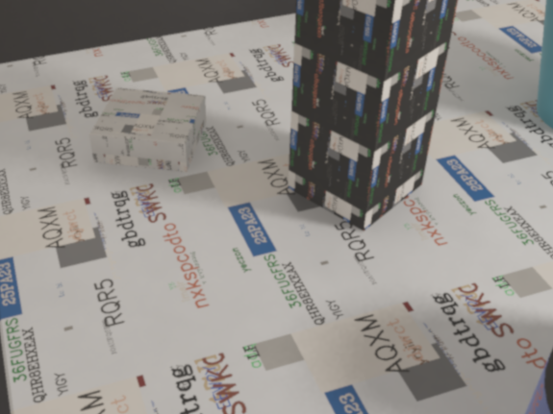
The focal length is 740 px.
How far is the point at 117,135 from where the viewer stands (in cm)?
58.6

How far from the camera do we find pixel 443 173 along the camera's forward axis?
0.605 metres

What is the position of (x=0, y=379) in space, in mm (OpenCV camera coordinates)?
(-487, 306, 1279)

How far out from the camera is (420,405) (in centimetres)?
43.5

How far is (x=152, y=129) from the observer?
1.948 feet

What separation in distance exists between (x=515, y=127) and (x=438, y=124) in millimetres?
66

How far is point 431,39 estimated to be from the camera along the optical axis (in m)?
0.489

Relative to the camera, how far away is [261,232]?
54.5cm

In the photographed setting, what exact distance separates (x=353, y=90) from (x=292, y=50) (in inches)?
11.14

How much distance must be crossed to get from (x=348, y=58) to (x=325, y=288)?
15.3 centimetres

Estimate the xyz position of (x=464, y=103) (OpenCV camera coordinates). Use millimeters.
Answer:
(169, -94, 686)

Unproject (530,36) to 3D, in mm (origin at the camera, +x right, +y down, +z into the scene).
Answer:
(261, -175, 785)

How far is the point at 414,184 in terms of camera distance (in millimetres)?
580

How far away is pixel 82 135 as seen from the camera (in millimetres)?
635

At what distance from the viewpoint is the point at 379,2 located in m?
0.441
